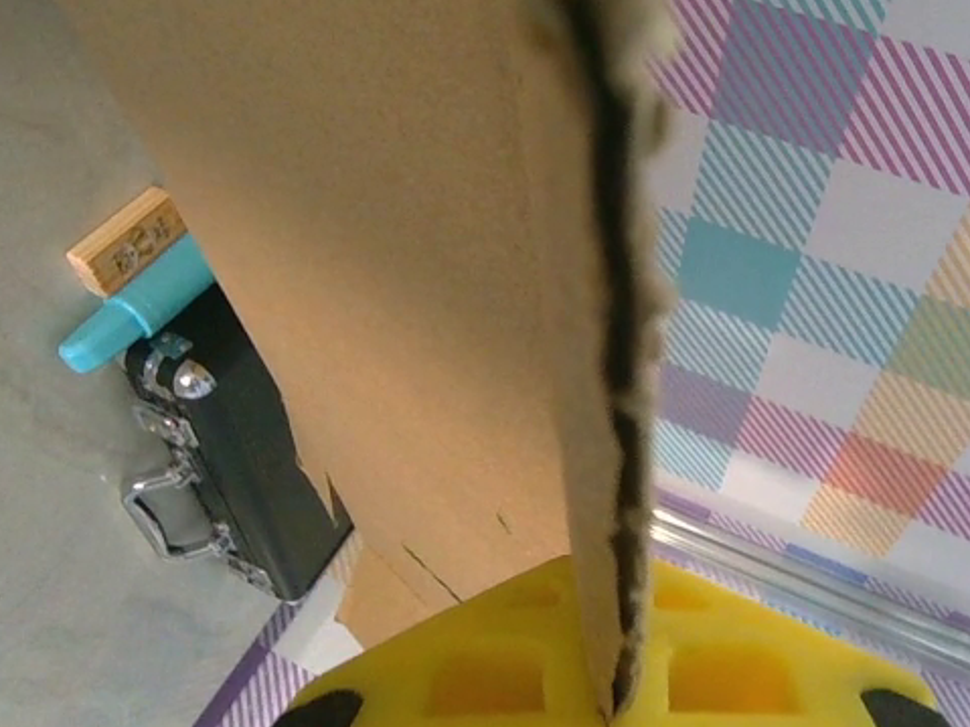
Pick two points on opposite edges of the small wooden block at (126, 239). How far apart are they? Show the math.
Physical span: about 3.0 cm
Edges: (109, 219), (146, 264)
Span in the image = sqrt((146 - 109)^2 + (264 - 219)^2) = 58 px
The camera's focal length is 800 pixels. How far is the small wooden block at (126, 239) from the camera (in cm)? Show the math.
Distance from the camera = focal length * physical span / span in the image = 800 * 3.0 / 58 = 41.4 cm
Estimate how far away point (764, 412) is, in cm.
72.1
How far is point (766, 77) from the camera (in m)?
0.499
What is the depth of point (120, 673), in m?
0.558
